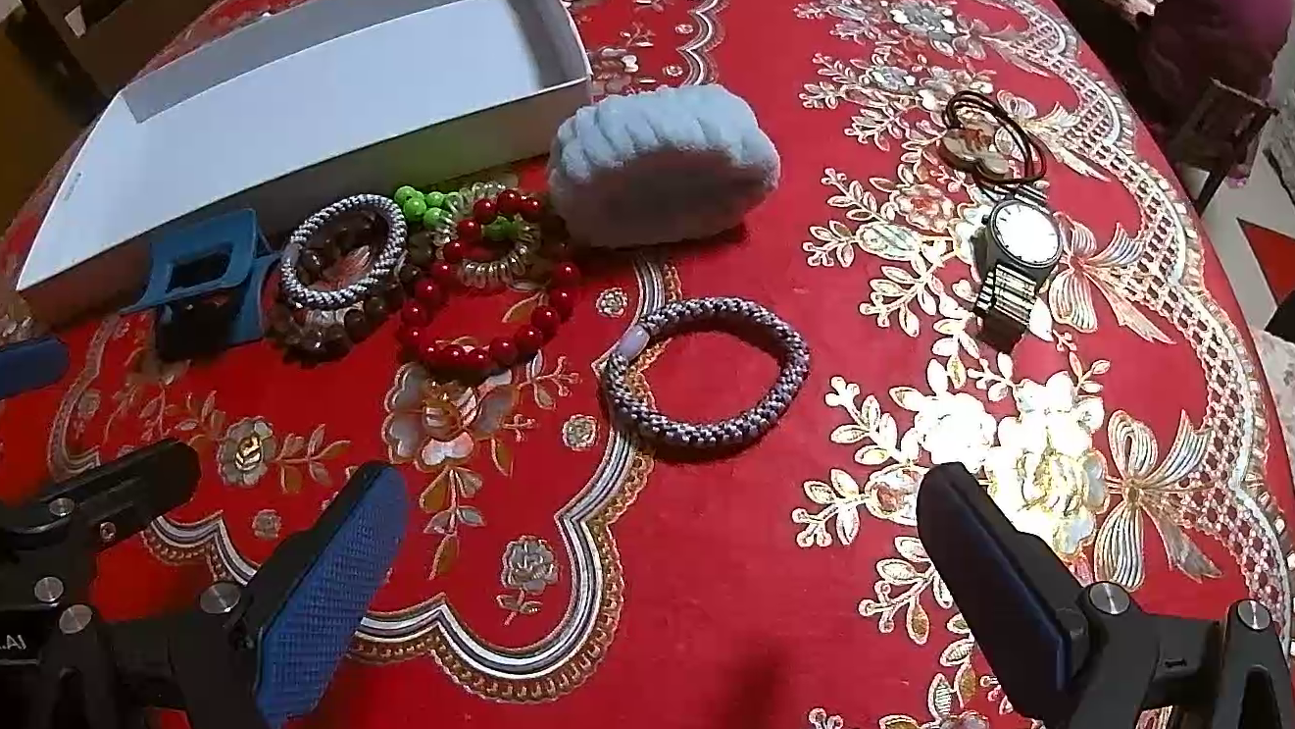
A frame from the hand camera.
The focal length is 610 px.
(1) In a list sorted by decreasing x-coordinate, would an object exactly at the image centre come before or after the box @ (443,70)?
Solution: Before
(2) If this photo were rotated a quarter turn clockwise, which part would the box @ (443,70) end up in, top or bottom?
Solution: Top
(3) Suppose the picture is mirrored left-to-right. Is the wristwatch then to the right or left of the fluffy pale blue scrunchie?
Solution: Left
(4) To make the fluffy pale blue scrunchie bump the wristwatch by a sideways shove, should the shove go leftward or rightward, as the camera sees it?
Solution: Rightward
